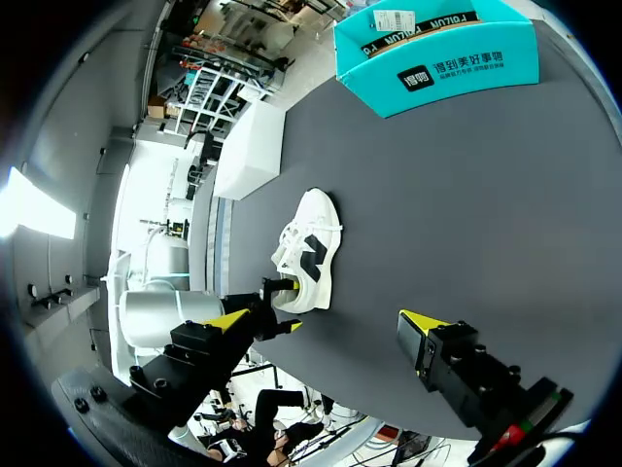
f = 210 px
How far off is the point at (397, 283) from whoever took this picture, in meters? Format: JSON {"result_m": 0.353}
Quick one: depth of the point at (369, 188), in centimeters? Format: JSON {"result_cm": 41.5}
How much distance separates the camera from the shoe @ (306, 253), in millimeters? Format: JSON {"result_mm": 427}
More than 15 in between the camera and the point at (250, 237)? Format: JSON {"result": true}
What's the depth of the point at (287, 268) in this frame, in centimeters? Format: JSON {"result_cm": 41.7}
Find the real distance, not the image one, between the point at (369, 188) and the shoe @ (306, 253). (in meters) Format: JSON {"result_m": 0.191}
